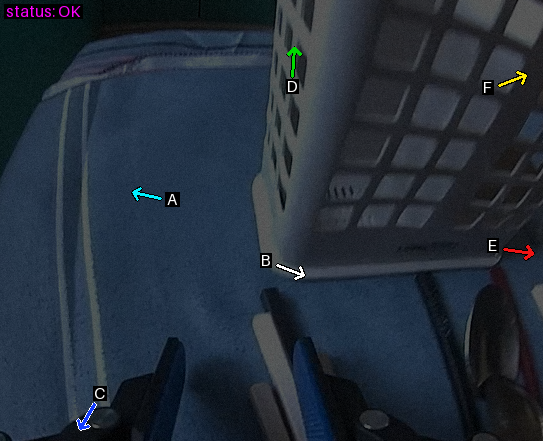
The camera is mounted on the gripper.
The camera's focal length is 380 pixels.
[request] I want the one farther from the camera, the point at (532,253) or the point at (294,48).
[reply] The point at (532,253).
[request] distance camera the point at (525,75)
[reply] 8.9 centimetres.
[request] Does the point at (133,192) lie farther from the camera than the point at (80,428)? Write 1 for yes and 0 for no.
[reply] 1
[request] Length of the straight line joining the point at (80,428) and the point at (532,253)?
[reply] 24.8 centimetres.
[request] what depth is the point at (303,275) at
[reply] 16.1 centimetres.
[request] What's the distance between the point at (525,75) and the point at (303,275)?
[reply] 11.7 centimetres.
